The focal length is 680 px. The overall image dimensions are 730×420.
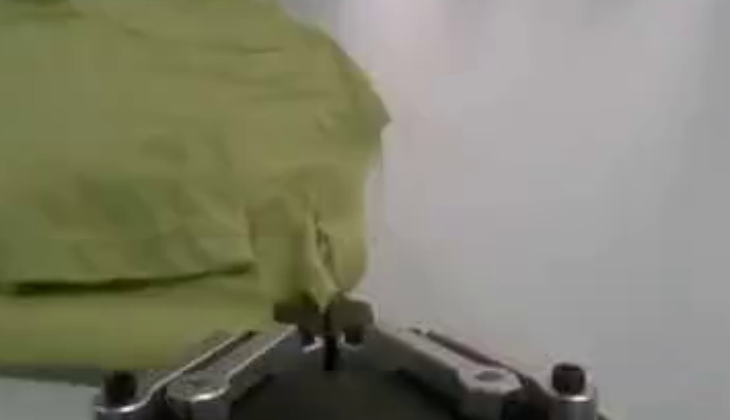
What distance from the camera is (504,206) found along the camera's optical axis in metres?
0.31

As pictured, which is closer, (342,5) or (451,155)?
(451,155)

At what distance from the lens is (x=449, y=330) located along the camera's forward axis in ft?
0.81

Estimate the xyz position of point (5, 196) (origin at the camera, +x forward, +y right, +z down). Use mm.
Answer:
(267, -148, -5)

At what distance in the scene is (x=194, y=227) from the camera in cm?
26.8

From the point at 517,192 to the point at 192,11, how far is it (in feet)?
0.84

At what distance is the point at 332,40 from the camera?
0.42 meters

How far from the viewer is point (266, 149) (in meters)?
0.32

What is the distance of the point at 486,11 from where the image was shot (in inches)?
19.62

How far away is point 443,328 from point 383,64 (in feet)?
0.68

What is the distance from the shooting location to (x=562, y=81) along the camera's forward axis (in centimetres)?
41.6

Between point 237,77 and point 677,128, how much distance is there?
24.4 cm

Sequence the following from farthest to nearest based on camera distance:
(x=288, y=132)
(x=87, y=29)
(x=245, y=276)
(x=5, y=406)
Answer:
1. (x=87, y=29)
2. (x=288, y=132)
3. (x=245, y=276)
4. (x=5, y=406)

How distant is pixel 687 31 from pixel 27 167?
1.463 feet

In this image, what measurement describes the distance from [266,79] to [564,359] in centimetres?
22.2

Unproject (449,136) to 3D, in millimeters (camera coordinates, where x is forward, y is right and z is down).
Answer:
(353, 42, -38)

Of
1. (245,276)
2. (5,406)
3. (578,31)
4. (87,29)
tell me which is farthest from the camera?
(578,31)

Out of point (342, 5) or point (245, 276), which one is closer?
point (245, 276)

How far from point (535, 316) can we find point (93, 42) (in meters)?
0.30

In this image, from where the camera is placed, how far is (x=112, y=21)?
0.42 metres

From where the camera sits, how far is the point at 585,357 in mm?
245

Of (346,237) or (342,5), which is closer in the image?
(346,237)

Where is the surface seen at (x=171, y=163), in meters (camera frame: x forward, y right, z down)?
(0.301, -0.088, -0.021)
